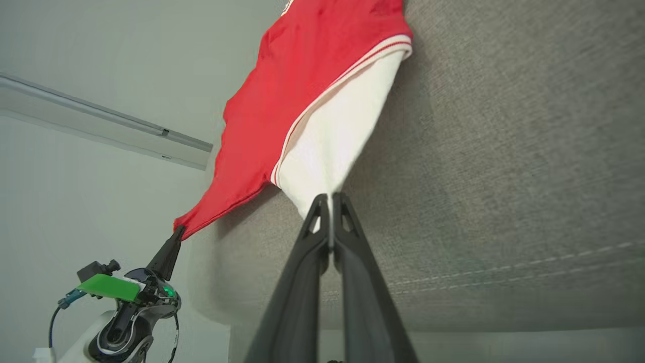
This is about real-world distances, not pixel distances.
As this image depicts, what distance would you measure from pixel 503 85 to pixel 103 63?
97.3cm

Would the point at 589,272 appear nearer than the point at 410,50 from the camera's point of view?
Yes

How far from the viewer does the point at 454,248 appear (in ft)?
0.422

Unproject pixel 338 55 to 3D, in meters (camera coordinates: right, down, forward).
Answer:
(0.012, -0.093, 0.184)

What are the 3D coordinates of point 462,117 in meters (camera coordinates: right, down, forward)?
(0.071, -0.032, 0.125)

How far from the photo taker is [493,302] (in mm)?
120

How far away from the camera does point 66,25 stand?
1.936 feet

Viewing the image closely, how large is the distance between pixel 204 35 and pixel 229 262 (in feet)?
2.034

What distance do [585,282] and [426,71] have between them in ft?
0.412

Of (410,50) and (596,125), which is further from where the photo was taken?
(410,50)

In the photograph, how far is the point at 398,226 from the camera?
0.151 m

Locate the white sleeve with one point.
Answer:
(337,131)

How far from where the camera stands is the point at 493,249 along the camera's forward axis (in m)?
0.116

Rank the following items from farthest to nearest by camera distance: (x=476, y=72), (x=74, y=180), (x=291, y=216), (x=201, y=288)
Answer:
(x=74, y=180) > (x=201, y=288) > (x=291, y=216) > (x=476, y=72)

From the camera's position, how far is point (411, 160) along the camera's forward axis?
0.146 m

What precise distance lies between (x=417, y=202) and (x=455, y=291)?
5.0 cm

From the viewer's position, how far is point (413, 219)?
14.4 cm

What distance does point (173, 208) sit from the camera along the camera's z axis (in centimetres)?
85.2
